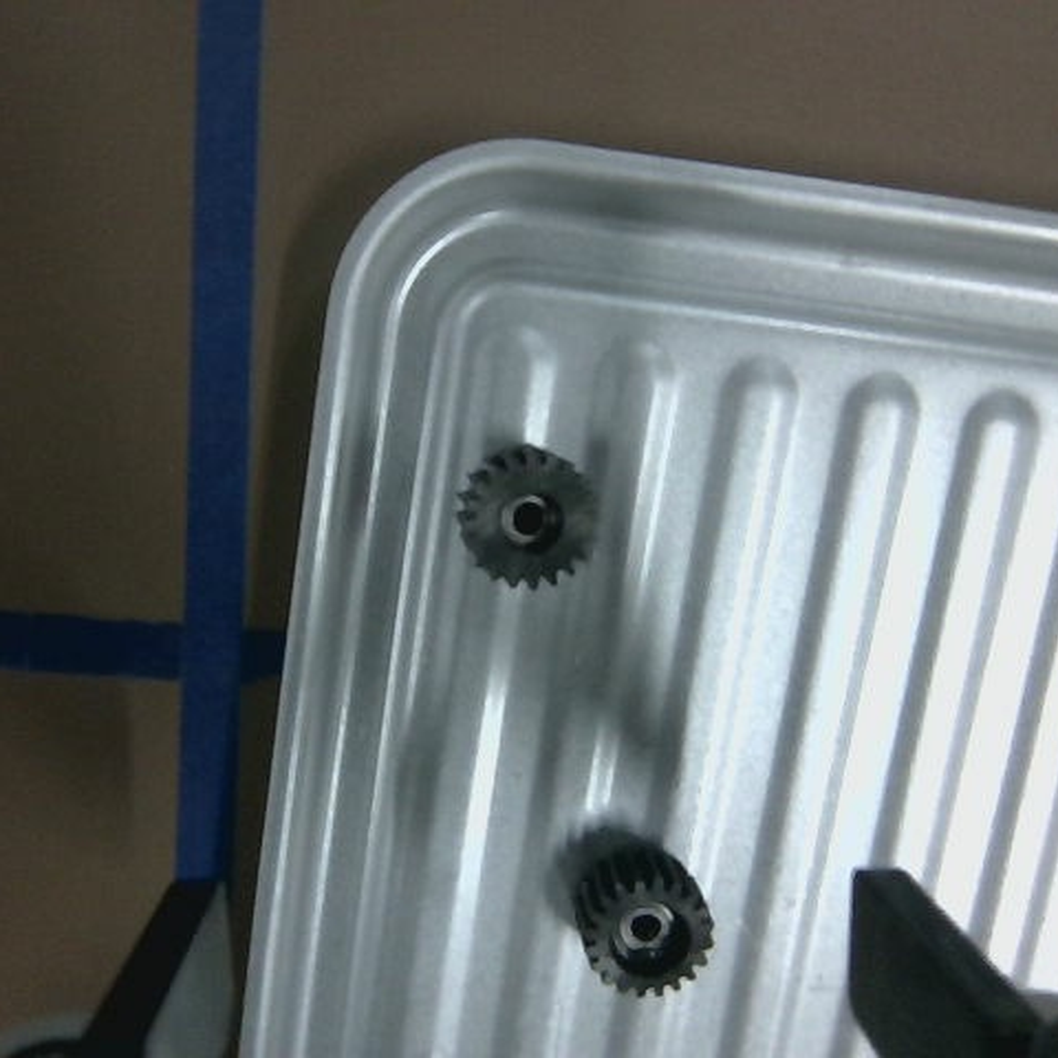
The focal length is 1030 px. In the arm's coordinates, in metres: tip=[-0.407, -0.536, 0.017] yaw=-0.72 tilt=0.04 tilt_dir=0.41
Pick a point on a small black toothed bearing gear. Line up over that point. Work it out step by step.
Small black toothed bearing gear: at (640, 909)
Going straight down, the gripper lands at: (519, 834)
Gap right in the picture ≈ 0.021 m
Gap up in the picture ≈ -0.011 m
Picture right, in the arm's axes = (cos(yaw), sin(yaw)) = (cos(-0.72), sin(-0.72)) = (0.752, -0.659)
Picture up, in the arm's axes = (-sin(yaw), cos(yaw)) = (0.659, 0.752)
Move = gap right * picture right + gap up * picture up = 0.021 * (0.752, -0.659) + (-0.011) * (0.659, 0.752) = (0.009, -0.022) m
Goal = tip + move = (-0.407, -0.536) + (0.009, -0.022) = (-0.398, -0.558) m
Distance to move = sqrt(0.009^2 + (-0.022)^2) = 0.024 m
Lined up already (within 0.02 m)? 0.024 >= 0.02, so no
